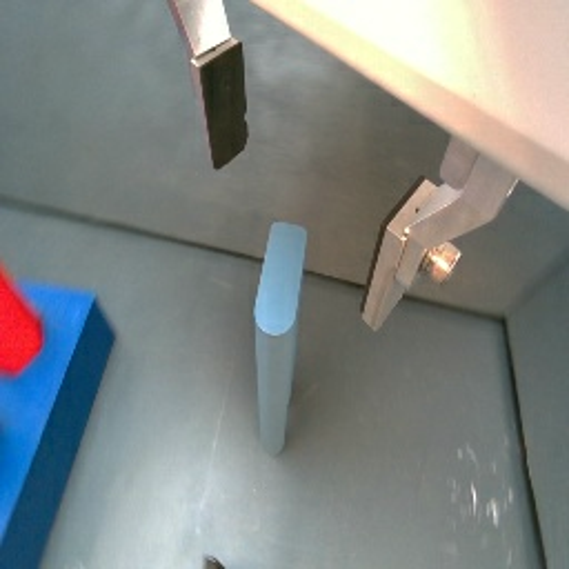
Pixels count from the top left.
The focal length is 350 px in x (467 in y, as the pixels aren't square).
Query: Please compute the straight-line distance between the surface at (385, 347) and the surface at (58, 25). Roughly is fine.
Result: 40cm.
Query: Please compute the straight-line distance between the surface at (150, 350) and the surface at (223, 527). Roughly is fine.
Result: 14cm.
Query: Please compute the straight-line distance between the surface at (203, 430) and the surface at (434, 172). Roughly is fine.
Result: 27cm.
